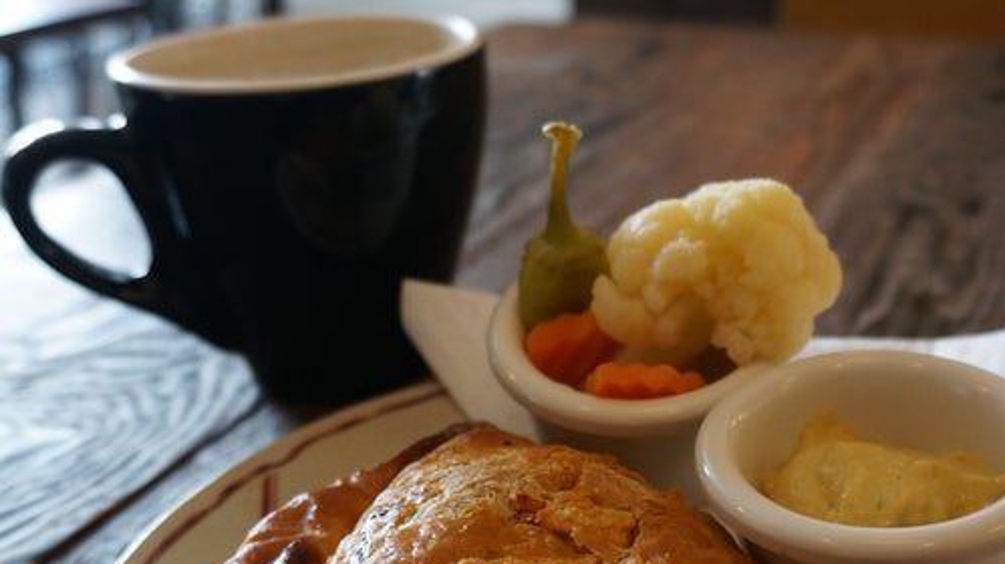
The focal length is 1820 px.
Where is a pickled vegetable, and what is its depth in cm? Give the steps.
Pixel: (558, 246)
Edges: (552, 317), (568, 123)
Size in pixels = sqrt((568 - 552)^2 + (317 - 123)^2) = 195 px
True size ≈ 5.0 cm
Depth = focal length * true size / size in pixels = 1820 * 5.0 / 195 = 46.7 cm
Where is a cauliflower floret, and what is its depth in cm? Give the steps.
Pixel: (718, 274)
Edges: (593, 295), (834, 256)
Size in pixels = sqrt((834 - 593)^2 + (295 - 256)^2) = 244 px
True size ≈ 6.0 cm
Depth = focal length * true size / size in pixels = 1820 * 6.0 / 244 = 44.8 cm
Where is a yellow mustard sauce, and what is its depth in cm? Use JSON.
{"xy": [879, 480], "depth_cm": 40.7}
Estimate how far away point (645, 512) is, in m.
0.391
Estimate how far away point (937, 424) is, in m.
0.435
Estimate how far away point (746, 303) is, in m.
0.442
